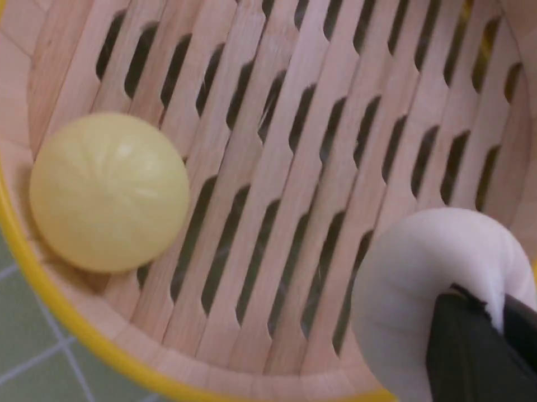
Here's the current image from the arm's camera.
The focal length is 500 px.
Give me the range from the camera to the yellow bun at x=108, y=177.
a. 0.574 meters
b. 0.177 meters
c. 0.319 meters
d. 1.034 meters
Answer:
b.
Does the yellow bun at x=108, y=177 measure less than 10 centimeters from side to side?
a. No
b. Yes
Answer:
b.
